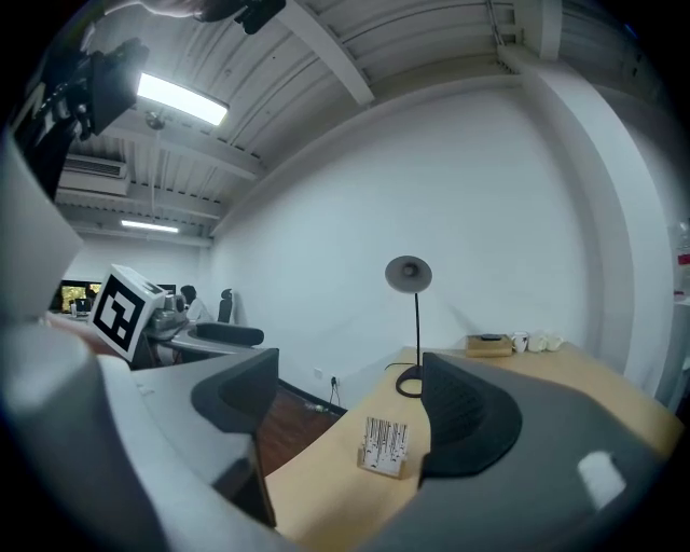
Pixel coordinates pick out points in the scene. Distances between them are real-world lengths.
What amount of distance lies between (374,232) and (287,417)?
68.03 inches

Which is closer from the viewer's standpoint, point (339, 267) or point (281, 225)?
point (339, 267)

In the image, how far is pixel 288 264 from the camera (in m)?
1.548

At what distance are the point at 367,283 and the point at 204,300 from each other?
4.890 metres

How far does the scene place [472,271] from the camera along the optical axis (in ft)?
2.458

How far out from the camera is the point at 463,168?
0.758 metres

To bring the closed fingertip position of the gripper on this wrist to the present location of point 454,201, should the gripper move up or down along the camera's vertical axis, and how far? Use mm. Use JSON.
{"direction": "up", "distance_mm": 482}

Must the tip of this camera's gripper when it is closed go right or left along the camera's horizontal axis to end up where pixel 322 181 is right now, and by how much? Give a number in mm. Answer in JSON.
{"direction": "left", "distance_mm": 215}

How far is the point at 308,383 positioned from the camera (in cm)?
137.4

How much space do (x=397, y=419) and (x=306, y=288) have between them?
3.866ft

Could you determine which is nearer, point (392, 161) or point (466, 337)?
point (466, 337)

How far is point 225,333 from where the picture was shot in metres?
0.203

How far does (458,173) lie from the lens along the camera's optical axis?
0.774m

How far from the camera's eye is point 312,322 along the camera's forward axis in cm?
134.8

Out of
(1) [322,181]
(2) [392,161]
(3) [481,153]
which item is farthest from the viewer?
(1) [322,181]

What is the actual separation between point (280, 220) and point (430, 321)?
5.504 ft

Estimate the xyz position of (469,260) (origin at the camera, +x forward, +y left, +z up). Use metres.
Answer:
(0.760, -0.655, 0.081)

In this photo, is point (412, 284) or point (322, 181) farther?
point (322, 181)

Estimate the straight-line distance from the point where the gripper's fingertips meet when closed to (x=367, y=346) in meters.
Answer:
1.063

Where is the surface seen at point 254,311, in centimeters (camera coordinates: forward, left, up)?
(192.2, 119.3, -45.9)

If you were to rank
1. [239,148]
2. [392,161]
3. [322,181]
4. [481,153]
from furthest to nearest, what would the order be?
[239,148], [322,181], [392,161], [481,153]

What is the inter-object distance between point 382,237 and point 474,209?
1.903 ft

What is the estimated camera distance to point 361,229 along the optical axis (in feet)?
3.681

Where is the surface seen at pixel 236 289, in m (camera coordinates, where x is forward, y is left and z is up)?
(2.284, 1.745, -0.221)

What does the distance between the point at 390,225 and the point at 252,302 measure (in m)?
1.919

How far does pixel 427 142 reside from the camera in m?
0.864

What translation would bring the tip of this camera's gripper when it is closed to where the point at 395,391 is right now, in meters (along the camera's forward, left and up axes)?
(0.394, -0.177, -0.364)
